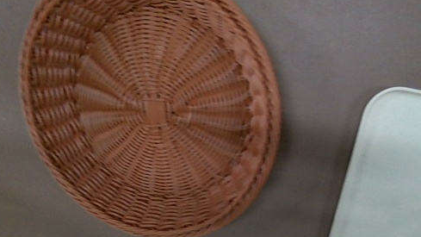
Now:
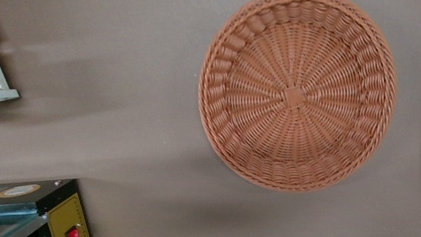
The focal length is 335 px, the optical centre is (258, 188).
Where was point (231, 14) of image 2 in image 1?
out of view
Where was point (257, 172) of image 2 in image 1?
[89, 194]
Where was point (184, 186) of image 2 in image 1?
[23, 179]
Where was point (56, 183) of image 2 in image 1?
out of view
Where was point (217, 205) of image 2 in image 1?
[58, 213]
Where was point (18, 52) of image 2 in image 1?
out of view
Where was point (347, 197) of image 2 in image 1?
out of view
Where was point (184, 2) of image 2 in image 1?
out of view
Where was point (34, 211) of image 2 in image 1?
out of view
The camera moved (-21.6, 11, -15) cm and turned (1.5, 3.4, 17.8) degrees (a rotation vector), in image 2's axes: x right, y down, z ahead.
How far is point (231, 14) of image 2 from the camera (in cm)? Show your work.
Match in image 1: out of view, so can't triangulate
Depth: about 50.7 cm
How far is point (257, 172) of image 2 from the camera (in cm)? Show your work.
Match in image 1: (89, 194)
Lens distortion: small
Corrected for the turn = (89, 194) rotated by (-1.5, -3.4, -17.8) degrees = (75, 259)
Disparity in x = 75 - 257 = -182 px
Pixels from centre = 75 - 258 = -183 px
Depth = (focal length * move right - pixels from centre * move ahead) / disparity = (335 * (-21.6) - (-183) * (-15)) / (-182) = (-7236 - 2745) / (-182) = -9981 / (-182) = 54.8 cm
